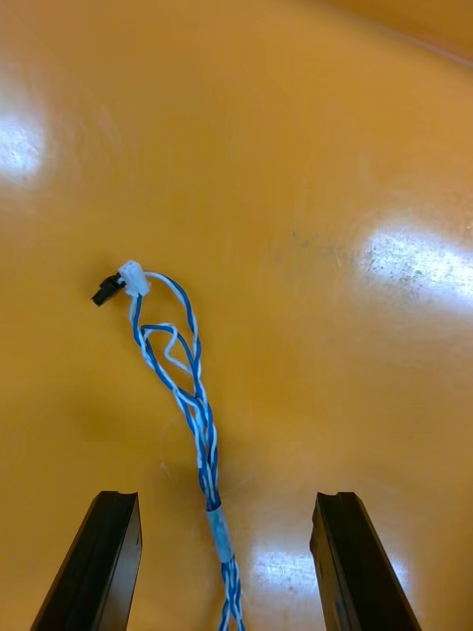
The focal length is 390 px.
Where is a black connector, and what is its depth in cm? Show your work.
Pixel: (108, 288)
Opposite edges: (92, 300), (122, 277)
Size in the image = sqrt((122 - 92)^2 + (300 - 277)^2) = 38 px
Real size ≈ 1.0 cm
Distance from the camera = focal length * real size / size in the image = 390 * 1.0 / 38 = 10.3 cm
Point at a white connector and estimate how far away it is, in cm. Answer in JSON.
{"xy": [135, 281], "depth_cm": 10.0}
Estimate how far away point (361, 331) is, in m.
0.121
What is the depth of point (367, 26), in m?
0.104
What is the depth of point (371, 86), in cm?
10.8
